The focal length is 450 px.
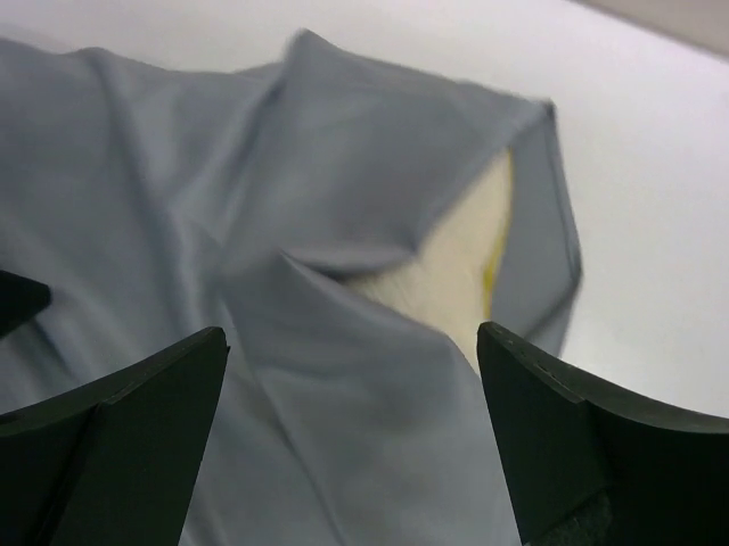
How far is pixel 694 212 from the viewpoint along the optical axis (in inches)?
13.32

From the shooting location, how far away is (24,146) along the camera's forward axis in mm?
293

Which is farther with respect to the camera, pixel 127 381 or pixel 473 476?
pixel 473 476

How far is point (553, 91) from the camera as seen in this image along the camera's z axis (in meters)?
0.36

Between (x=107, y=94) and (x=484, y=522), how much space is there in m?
0.35

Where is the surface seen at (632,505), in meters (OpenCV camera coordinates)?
(0.038, 0.033, 0.063)

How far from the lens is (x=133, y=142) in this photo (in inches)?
11.55

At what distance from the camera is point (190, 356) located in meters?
0.12

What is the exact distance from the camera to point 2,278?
0.20 m

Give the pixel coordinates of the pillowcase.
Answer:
(286, 205)

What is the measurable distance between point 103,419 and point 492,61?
384 millimetres

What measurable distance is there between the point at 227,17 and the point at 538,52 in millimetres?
278

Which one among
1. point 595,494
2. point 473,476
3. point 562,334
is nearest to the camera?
point 595,494

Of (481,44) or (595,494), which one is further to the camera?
(481,44)

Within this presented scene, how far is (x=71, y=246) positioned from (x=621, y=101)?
416 millimetres

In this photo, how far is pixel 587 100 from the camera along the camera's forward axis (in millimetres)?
359

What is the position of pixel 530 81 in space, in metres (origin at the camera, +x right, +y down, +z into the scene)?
(0.134, -0.157, 0.363)

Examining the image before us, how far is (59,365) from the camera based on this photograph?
25.3cm
